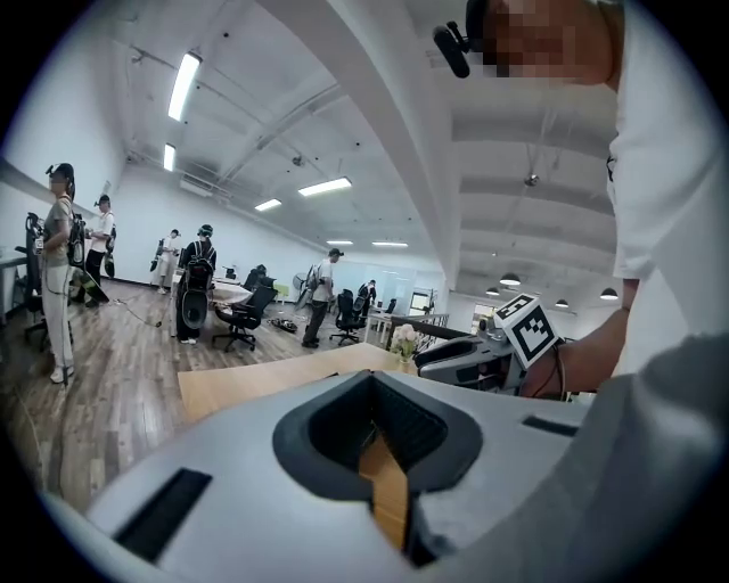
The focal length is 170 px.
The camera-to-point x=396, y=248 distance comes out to five hundred seventy-two centimetres.
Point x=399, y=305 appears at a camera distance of five hundred twenty-eight centimetres.
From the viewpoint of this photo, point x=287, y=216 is five hundred sixty centimetres away.
